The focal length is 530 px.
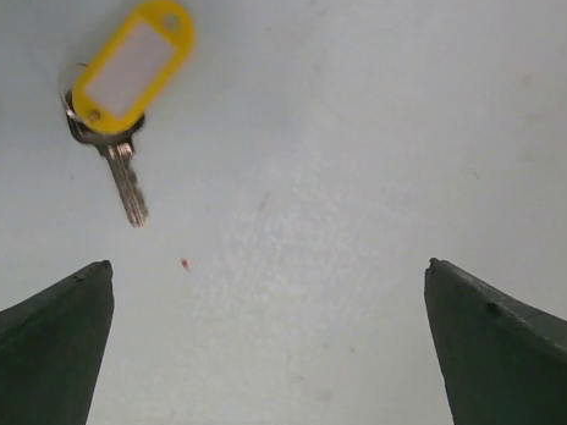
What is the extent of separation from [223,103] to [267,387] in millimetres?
130

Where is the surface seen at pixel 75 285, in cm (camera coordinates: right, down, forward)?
(-4.9, 1.7, 12.3)

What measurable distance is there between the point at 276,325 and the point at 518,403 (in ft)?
0.457

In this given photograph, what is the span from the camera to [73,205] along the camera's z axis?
0.184 meters

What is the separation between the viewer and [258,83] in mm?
185

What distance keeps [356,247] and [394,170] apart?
3.6cm

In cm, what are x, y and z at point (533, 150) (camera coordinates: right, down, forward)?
(10.7, -2.6, 22.6)

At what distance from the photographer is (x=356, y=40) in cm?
18.8

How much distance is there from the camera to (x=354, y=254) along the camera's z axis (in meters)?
0.223

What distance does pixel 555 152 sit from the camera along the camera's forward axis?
229 millimetres

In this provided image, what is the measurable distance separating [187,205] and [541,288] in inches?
7.02

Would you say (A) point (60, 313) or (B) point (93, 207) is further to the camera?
(B) point (93, 207)

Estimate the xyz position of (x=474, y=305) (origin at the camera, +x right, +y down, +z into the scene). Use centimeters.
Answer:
(4.2, 2.0, 11.5)

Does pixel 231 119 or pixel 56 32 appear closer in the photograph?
pixel 56 32

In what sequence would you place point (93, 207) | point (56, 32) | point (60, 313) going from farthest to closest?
1. point (93, 207)
2. point (56, 32)
3. point (60, 313)

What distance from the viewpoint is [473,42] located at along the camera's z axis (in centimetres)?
20.0

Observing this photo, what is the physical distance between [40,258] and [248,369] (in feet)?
0.325

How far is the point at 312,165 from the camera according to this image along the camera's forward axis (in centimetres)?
20.2

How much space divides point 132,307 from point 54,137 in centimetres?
7.2

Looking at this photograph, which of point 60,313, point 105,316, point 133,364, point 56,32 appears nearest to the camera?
point 60,313

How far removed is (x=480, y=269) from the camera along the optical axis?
243mm

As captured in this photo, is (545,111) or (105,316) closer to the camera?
(105,316)

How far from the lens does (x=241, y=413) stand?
23.9 cm
